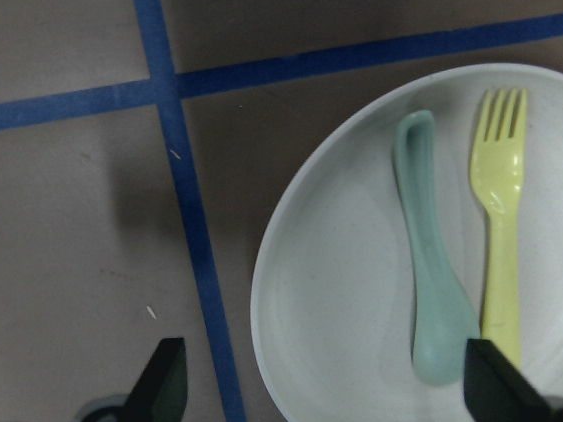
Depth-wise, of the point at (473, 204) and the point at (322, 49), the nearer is the point at (322, 49).
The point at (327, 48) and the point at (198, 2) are 56 millimeters apart.
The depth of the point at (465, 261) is 237 millimeters.
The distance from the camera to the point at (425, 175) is 209 millimeters.
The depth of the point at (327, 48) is 199 millimeters.
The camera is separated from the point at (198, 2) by 186 millimeters.
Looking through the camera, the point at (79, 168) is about 200 millimeters away.
